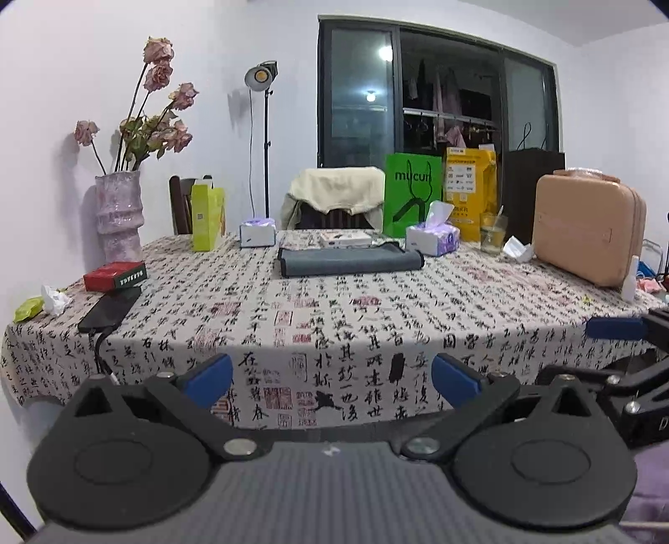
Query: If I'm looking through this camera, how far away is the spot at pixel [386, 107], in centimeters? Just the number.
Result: 225
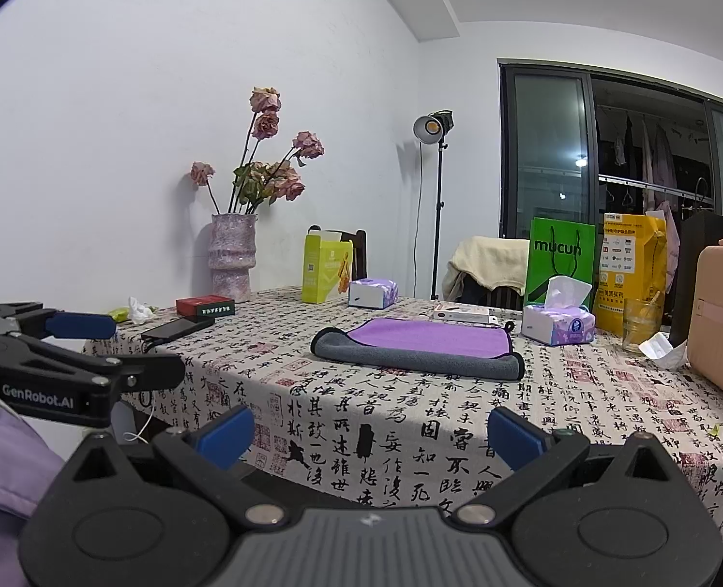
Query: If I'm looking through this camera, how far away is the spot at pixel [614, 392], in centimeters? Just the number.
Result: 38
